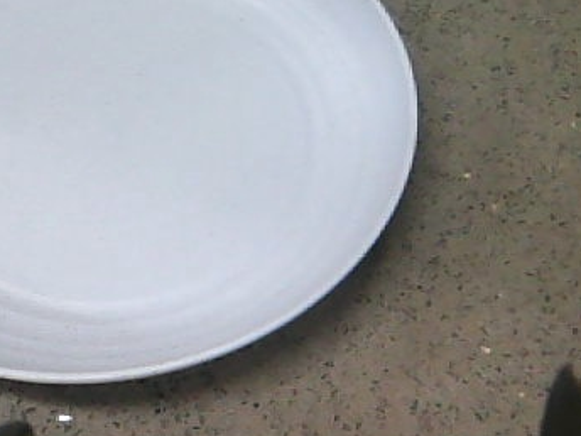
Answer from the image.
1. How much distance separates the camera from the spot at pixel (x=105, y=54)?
~34.7 centimetres.
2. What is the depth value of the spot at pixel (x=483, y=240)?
~31.2 centimetres.
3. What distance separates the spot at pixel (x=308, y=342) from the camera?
~28.5 centimetres.
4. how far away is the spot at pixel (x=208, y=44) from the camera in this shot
~35.2 centimetres.
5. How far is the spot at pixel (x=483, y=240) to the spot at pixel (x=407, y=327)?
~4.8 centimetres.
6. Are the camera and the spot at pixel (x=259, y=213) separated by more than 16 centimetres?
Yes.
